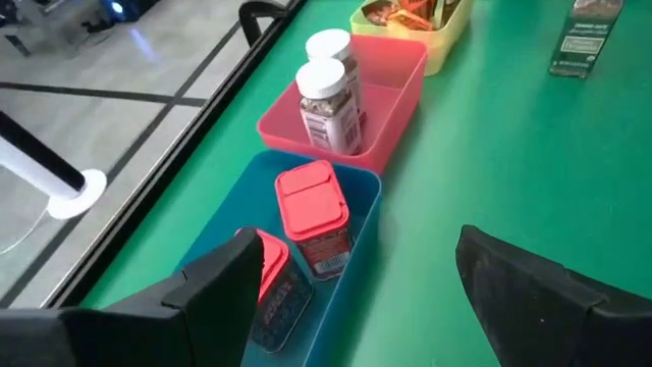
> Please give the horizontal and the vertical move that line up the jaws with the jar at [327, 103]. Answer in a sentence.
It needs 13 millimeters to the left and 24 millimeters up.
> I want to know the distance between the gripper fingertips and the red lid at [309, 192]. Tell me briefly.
157 millimeters away.
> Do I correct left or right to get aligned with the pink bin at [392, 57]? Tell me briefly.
Right, I think.
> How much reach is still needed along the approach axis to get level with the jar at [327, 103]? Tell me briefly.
The jar at [327, 103]: 221 millimeters.
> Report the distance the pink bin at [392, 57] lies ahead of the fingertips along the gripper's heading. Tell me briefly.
Roughly 361 millimeters ahead of the tips.
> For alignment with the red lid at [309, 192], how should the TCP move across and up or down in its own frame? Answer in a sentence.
To line the gripper up with the red lid at [309, 192] in its own frame, it should move 27 millimeters to the left and 38 millimeters down.
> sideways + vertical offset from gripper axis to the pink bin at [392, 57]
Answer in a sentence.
The sideways and vertical offset from the gripper's axis to the pink bin at [392, 57] is 70 millimeters to the right and 68 millimeters up.
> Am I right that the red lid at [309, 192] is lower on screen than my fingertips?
No.
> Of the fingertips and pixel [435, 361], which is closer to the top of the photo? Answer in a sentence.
The fingertips are nearer the top of the photo than pixel [435, 361].
